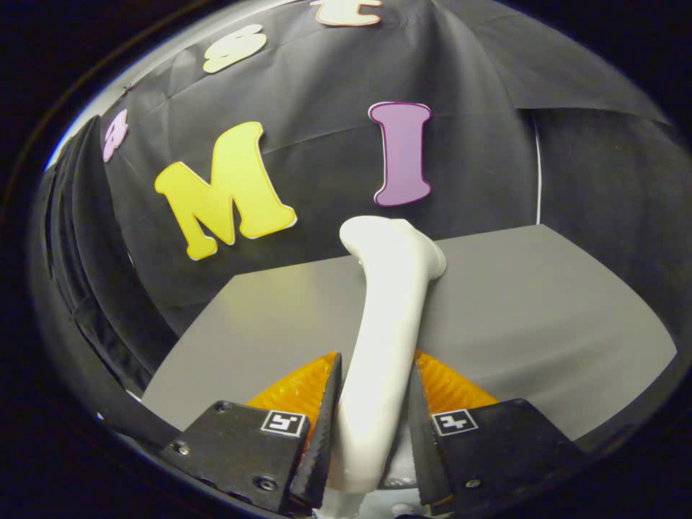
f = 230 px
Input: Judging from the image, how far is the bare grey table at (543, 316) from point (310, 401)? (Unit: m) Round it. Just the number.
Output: 0.18
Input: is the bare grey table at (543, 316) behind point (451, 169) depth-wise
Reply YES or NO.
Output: NO.
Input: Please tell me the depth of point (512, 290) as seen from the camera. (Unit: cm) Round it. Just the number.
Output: 17
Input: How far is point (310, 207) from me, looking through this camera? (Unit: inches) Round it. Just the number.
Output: 20
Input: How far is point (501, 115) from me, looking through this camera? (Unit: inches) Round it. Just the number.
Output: 13
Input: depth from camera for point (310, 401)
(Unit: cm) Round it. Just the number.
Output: 9
